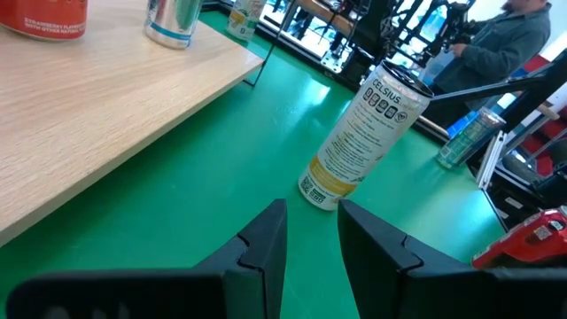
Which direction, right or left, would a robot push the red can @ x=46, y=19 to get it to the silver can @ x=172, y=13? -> right
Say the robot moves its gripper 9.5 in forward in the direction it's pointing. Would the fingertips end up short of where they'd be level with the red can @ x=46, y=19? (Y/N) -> N
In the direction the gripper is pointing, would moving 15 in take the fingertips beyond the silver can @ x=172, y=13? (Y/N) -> Y
